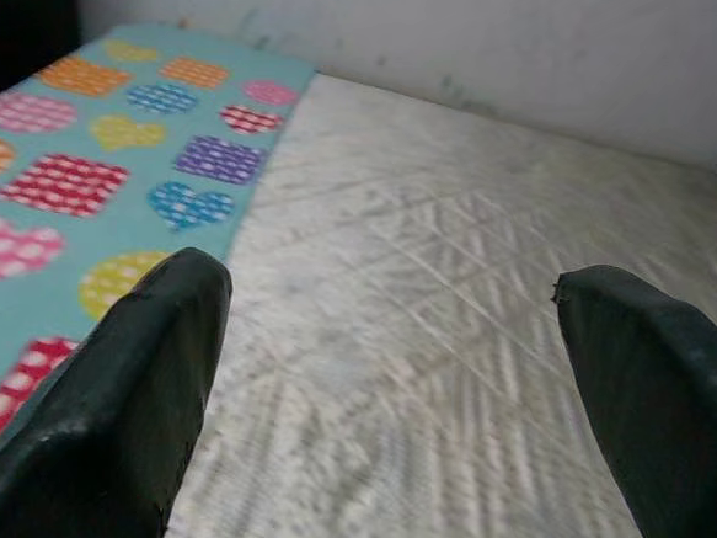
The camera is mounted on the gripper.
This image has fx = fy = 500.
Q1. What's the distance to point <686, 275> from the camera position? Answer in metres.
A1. 0.923m

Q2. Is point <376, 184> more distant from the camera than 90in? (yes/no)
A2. no

